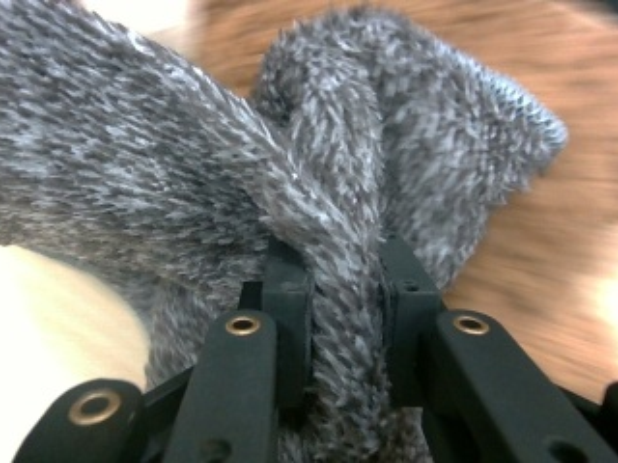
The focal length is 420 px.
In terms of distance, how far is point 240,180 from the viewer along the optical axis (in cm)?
9.1

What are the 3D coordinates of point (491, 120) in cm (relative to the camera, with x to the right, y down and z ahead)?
(5.0, -3.1, 11.7)

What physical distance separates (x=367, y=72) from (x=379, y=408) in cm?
8.1

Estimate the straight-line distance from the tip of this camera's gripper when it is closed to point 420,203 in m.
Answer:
0.029

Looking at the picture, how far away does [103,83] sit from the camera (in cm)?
9.1

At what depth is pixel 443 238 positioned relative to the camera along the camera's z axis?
117 mm

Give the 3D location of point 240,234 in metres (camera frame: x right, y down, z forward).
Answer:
(-0.018, 0.001, 0.107)

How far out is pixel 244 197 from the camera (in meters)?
0.101

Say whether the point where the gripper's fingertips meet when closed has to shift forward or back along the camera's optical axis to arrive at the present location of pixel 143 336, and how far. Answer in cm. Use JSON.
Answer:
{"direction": "forward", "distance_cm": 5.6}

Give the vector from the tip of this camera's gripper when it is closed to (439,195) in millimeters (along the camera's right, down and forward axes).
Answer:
(30, -16, 2)

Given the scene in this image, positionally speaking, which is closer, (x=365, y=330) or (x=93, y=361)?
(x=365, y=330)

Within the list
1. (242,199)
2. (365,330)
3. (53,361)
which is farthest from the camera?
(53,361)

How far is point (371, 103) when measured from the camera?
0.341ft

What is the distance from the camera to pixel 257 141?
0.088m

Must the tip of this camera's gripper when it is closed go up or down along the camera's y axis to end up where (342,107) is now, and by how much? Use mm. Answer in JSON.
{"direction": "up", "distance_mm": 35}

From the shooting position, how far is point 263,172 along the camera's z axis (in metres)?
0.087

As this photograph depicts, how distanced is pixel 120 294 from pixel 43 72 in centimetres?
10.6

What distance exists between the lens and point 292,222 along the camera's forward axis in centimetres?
8.6

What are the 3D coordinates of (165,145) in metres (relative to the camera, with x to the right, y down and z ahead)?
(-0.033, -0.020, 0.096)

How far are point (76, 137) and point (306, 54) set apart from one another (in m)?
0.061

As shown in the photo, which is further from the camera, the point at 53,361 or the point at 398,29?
the point at 53,361

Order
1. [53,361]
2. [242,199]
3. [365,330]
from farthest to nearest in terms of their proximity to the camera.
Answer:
[53,361], [242,199], [365,330]

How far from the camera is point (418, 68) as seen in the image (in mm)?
114

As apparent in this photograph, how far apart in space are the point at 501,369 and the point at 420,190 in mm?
61

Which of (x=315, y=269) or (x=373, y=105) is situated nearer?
(x=315, y=269)

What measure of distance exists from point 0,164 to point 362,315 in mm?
85
